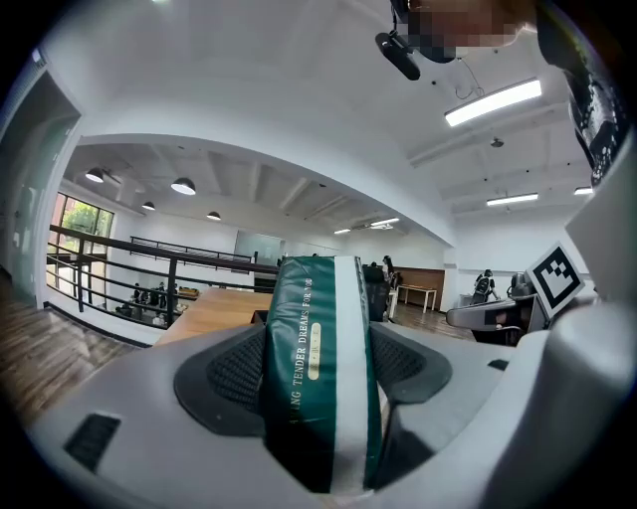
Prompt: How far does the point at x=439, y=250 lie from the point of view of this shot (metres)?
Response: 4.292 m

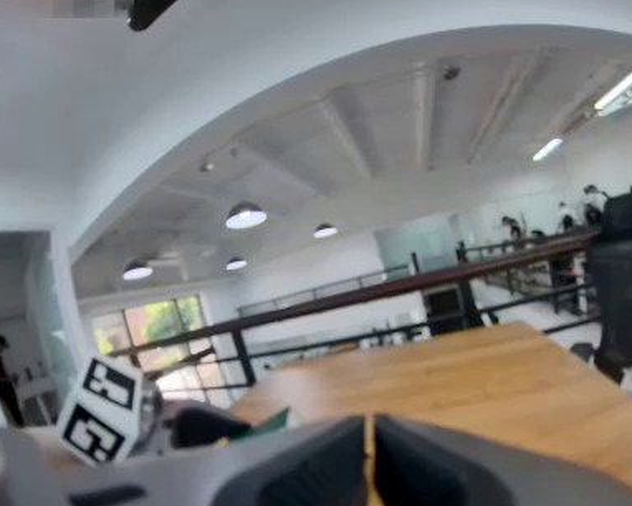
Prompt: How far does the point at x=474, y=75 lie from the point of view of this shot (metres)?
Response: 2.938 m

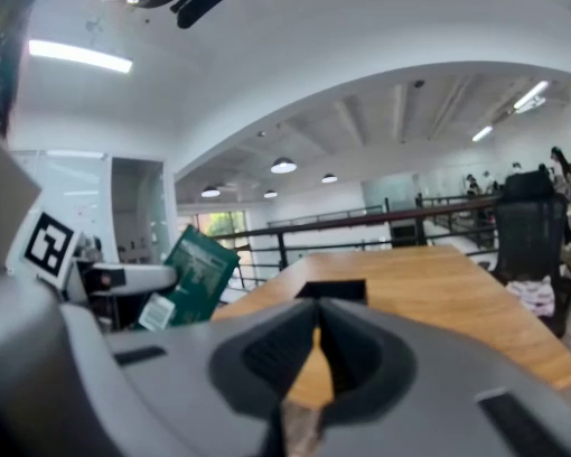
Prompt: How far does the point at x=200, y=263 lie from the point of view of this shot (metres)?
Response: 0.207 m

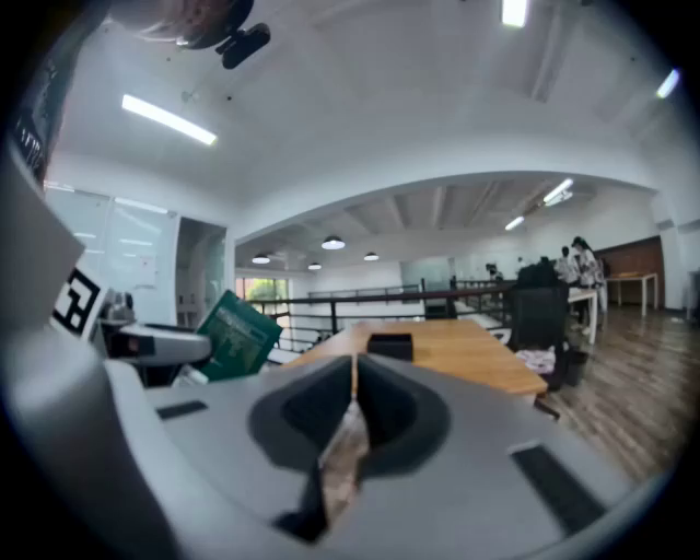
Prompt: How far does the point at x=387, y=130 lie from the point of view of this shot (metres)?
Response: 1.720 m

